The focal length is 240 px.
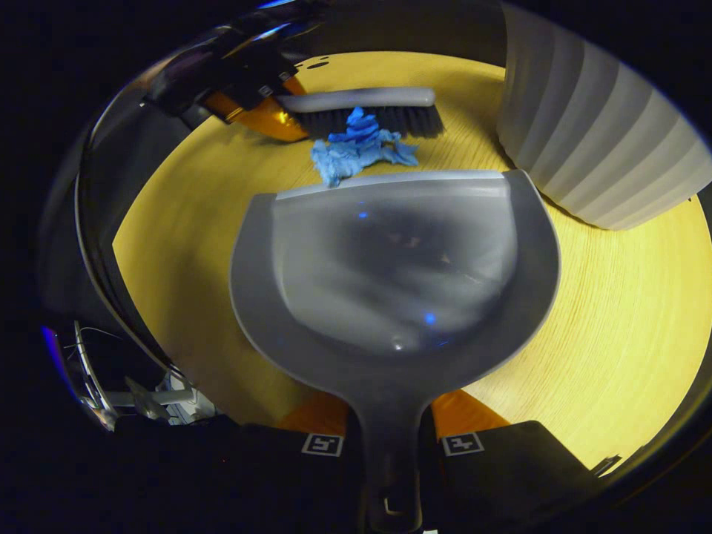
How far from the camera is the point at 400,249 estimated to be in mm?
150

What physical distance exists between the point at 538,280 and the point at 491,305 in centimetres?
3.5

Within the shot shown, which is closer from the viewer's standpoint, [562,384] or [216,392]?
[562,384]

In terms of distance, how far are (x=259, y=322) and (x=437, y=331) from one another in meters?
0.111

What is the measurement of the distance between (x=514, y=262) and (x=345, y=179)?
0.447 feet

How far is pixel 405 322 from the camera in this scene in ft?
0.450

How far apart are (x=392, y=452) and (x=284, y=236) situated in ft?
0.547

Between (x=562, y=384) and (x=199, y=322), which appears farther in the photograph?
(x=199, y=322)

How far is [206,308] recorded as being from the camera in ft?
0.585

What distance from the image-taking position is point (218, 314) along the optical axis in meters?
0.173

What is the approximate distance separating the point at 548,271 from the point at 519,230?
0.041 meters

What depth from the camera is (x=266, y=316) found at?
5.72 inches

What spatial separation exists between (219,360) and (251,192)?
17.3cm

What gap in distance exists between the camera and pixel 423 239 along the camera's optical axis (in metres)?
0.148

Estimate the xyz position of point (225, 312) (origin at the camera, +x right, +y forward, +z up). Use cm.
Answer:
(-10.8, 17.1, -4.1)

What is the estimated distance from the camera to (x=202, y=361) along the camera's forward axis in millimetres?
166

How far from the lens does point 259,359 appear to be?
0.152 metres

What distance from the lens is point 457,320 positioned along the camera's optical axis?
13.0cm

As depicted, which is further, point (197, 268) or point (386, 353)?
point (197, 268)

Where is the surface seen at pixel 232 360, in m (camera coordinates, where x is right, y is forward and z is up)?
(-0.101, 0.158, -0.082)

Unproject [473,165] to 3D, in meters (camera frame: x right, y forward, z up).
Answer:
(0.090, 0.155, 0.093)
